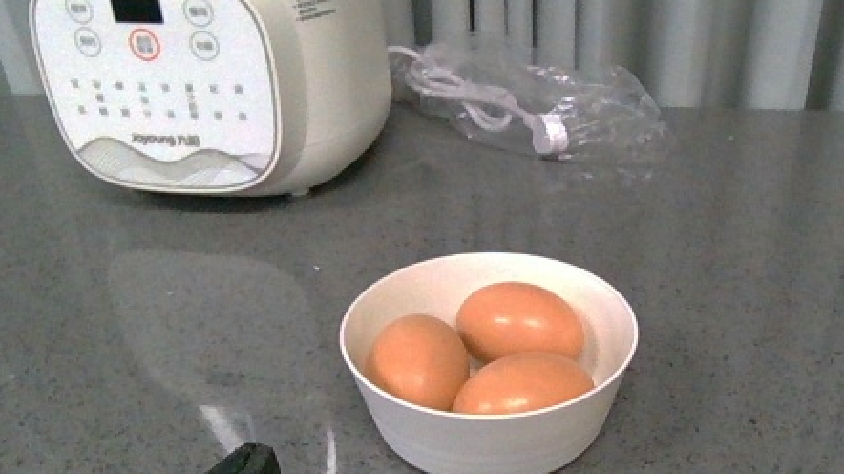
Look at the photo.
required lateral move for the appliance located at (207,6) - left
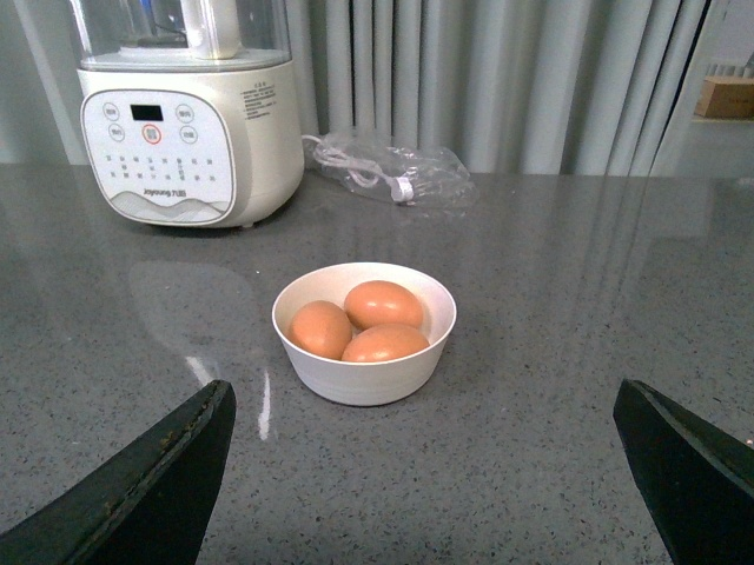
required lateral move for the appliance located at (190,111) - left
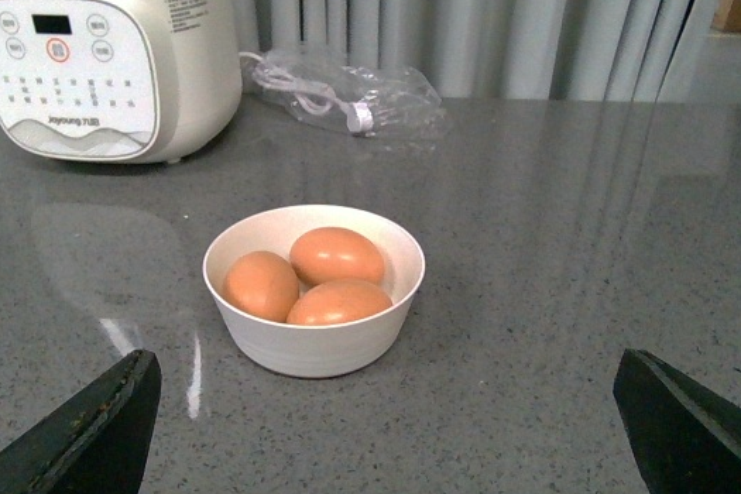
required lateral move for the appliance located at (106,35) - left
